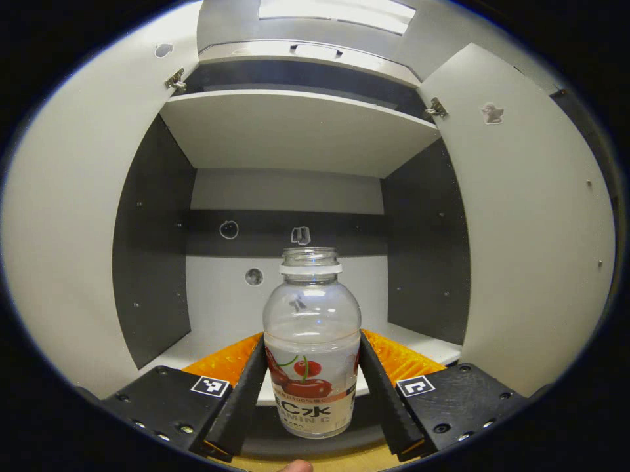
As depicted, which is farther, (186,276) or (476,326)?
(186,276)

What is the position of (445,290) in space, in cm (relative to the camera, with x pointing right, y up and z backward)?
(22.0, -10.3, -29.2)

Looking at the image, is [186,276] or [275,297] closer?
[275,297]

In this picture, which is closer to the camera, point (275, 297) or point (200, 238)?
point (275, 297)

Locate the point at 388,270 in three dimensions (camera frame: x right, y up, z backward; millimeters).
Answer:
(178, -95, -482)

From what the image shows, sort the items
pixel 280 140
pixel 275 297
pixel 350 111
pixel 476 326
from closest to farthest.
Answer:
pixel 275 297, pixel 476 326, pixel 350 111, pixel 280 140

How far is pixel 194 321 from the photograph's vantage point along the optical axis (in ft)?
1.217

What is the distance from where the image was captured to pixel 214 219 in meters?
0.408

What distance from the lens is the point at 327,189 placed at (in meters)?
0.473

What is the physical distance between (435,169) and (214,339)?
1.947 ft

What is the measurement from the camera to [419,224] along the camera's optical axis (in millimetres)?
376

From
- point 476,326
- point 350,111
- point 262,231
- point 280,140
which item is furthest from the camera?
point 262,231

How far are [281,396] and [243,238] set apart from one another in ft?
1.182

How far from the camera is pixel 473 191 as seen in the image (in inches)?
9.34

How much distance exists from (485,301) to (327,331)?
0.252m

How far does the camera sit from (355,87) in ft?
1.133

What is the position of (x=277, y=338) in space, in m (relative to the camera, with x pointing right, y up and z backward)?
(-0.021, -0.066, -0.105)

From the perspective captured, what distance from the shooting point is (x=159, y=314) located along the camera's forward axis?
243 mm

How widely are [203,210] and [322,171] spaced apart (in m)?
0.291

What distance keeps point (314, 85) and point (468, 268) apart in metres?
0.492

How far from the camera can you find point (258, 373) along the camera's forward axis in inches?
3.93

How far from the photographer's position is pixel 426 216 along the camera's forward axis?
1.161ft

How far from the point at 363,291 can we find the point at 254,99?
1.563 ft
